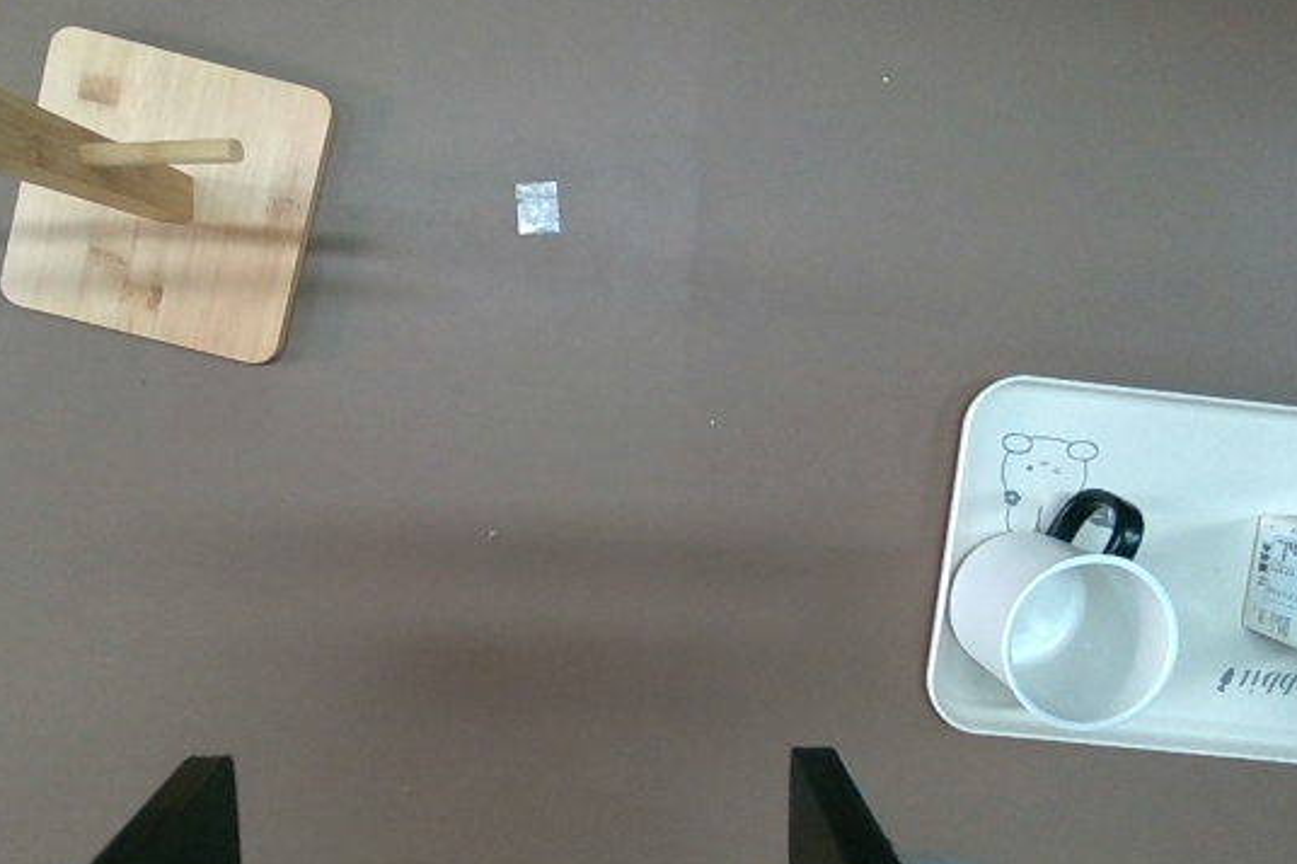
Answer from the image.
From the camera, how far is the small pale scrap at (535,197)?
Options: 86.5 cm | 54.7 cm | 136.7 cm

54.7 cm

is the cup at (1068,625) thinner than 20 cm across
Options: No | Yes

Yes

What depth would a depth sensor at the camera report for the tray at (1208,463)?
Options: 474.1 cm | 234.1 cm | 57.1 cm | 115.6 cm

57.1 cm

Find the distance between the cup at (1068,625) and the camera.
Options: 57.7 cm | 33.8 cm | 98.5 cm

57.7 cm

